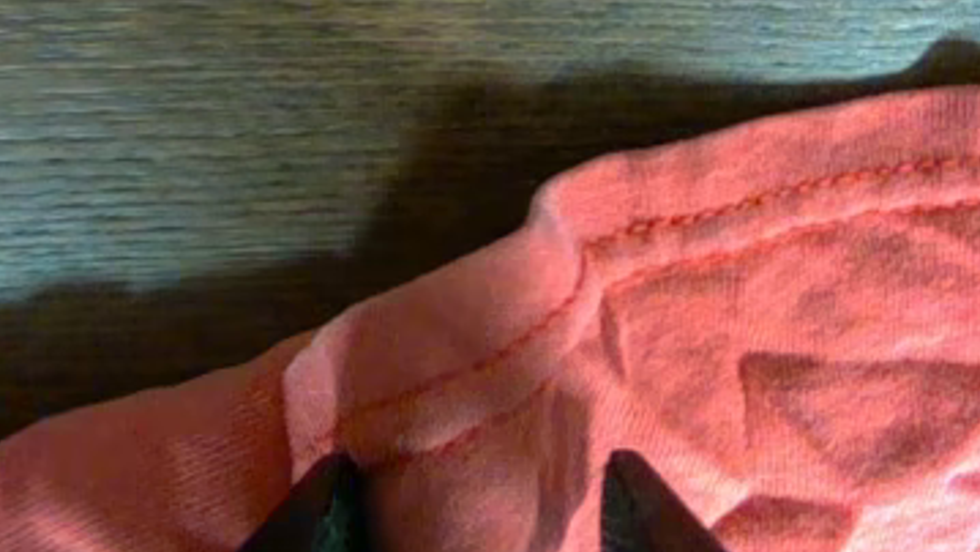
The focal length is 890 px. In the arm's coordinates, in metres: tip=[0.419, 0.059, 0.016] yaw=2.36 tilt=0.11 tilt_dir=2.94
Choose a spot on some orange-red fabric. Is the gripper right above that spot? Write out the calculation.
Orange-red fabric: at (951, 318)
Going straight down, the gripper lands at: (480, 498)
Gap right in the image ≈ 0.062 m
Gap up in the image ≈ 0.010 m
Image right, in the arm's axes = (cos(yaw), sin(yaw)) = (cos(2.36), sin(2.36)) = (-0.710, 0.704)
Image up, in the arm's axes = (-sin(yaw), cos(yaw)) = (-0.704, -0.710)
Move = gap right * image right + gap up * image up = 0.062 * (-0.710, 0.704) + 0.010 * (-0.704, -0.710) = (-0.051, 0.037) m
Target = tip + move = (0.419, 0.059) + (-0.051, 0.037) = (0.368, 0.096) m
Length of the move = sqrt((-0.051)^2 + 0.037^2) = 0.063 m
Lined up (within 0.02 m)? 0.063 >= 0.02, so no
